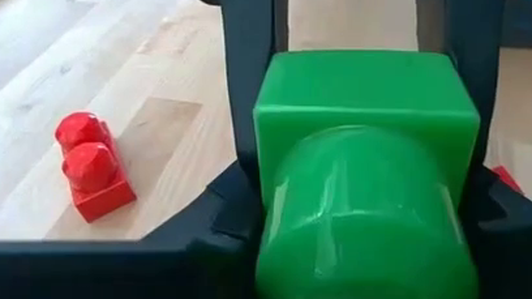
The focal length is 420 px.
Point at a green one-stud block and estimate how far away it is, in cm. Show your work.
Location: (365, 114)
Opposite edges: (261, 184), (462, 184)
Size in pixels = 462 − 261 = 201 px
Real size ≈ 3.2 cm
Depth = focal length × real size / size in pixels = 420 × 3.2 / 201 = 6.7 cm
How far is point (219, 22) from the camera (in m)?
0.422
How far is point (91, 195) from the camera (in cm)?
24.6
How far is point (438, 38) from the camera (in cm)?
8.5
